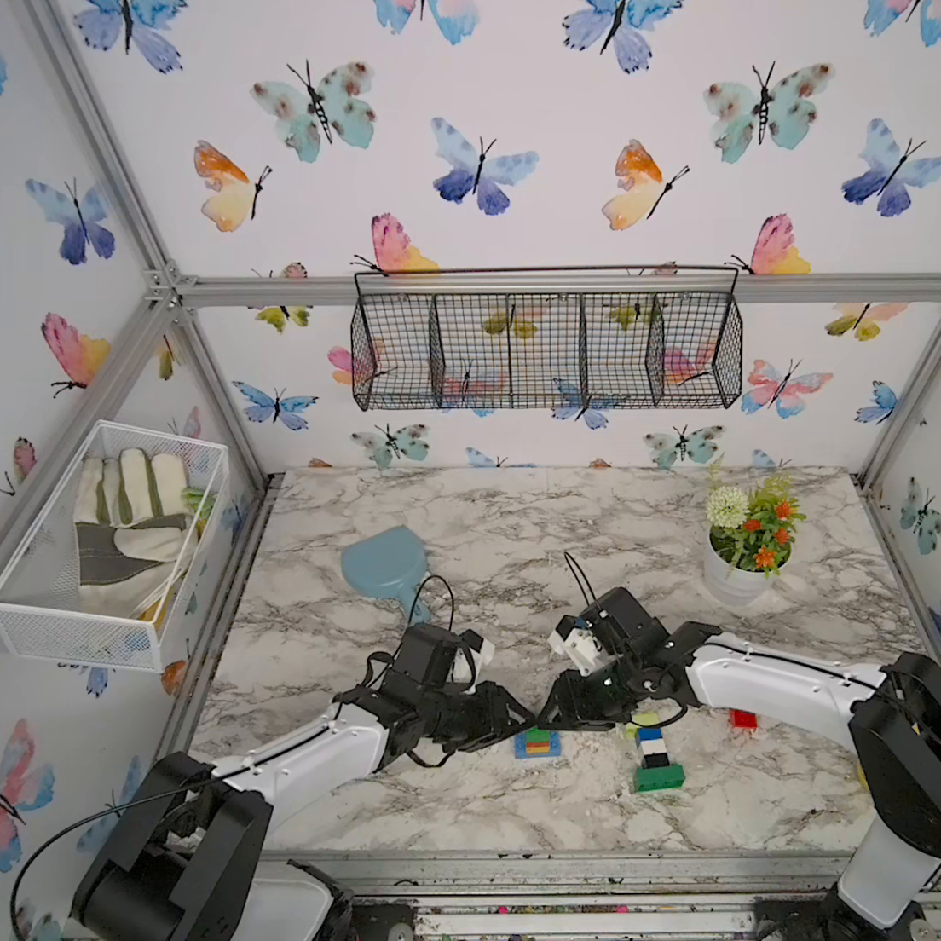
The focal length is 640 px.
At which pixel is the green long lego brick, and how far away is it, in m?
(648, 780), 0.858 m
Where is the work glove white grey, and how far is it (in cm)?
(132, 509), 78.6 cm
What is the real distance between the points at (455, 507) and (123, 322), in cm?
57.6
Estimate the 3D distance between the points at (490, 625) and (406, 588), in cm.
15.3
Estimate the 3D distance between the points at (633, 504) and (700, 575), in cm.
19.9
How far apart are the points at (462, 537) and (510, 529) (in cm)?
8.7
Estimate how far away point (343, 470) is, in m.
1.26
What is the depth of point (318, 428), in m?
1.18
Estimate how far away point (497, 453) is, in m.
1.25
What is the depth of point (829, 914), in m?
0.68
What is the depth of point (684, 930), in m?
0.77
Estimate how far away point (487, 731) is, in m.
0.76
